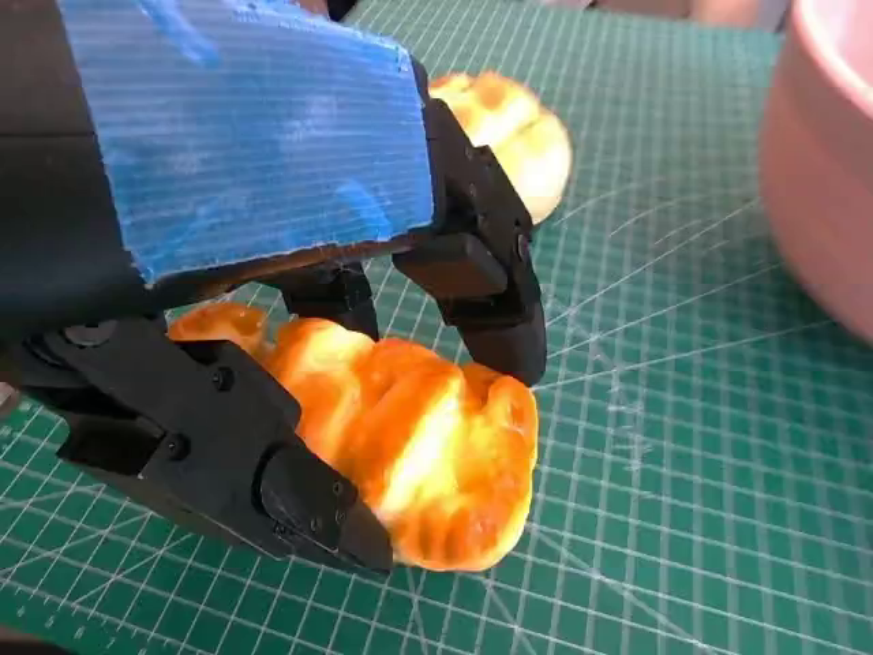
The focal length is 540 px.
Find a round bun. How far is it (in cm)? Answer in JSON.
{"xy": [517, 122], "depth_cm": 21.7}
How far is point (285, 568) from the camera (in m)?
0.154
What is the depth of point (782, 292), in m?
0.219
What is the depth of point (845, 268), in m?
0.160
